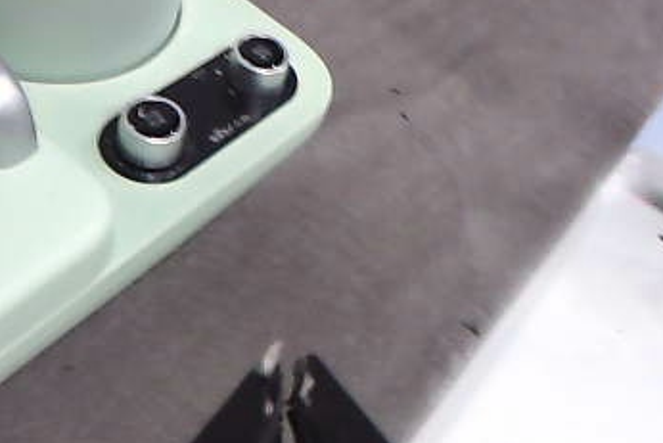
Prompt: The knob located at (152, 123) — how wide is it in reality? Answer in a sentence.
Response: I'd put it at 0.032 meters.

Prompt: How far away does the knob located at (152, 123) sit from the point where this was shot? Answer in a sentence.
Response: It's 0.427 meters away.

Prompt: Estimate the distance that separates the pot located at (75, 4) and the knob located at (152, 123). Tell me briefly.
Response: Roughly 0.067 meters.

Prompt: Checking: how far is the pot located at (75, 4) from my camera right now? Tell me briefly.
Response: Somewhere near 0.416 meters.

